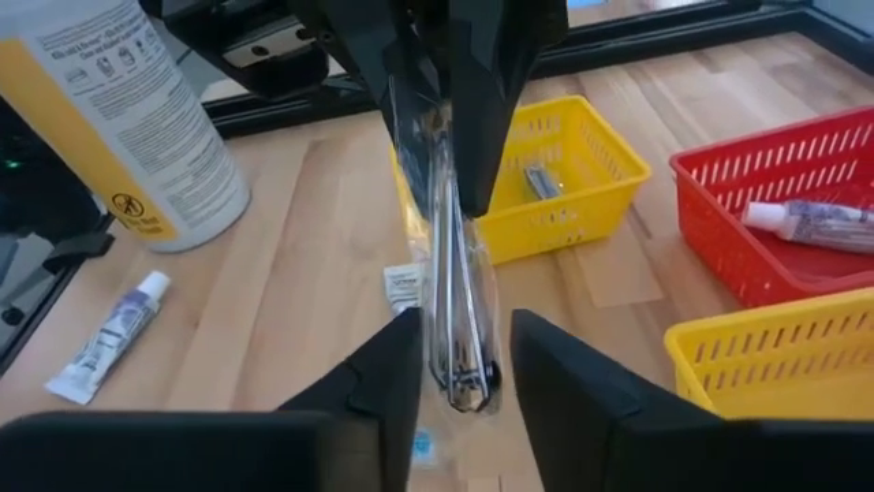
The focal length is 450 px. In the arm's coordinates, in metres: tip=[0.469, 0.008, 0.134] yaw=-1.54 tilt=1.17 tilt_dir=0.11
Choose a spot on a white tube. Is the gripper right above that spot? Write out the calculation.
White tube: pixel (74, 384)
Spot straight below the gripper: (475, 323)
Offset right in the image ≈ -0.283 m
Offset up in the image ≈ 0.086 m (measured parallel to the ground, though from here the point appears below the landing spot)
Image right, in the arm's axes = (cos(yaw), sin(yaw)) = (cos(-1.54), sin(-1.54)) = (0.031, -1.000)
Image up, in the arm's axes = (-sin(yaw), cos(yaw)) = (1.000, 0.031)
Move = offset right × image right + offset up × image up = -0.283 × (0.031, -1.000) + 0.086 × (1.000, 0.031) = (0.077, 0.286) m
Goal = tip + move = (0.469, 0.008) + (0.077, 0.286) = (0.546, 0.294) m
Length of the move = √(0.077² + 0.286²) = 0.296 m
Lined up (within 0.02 m)? 0.296 ≥ 0.02, so no
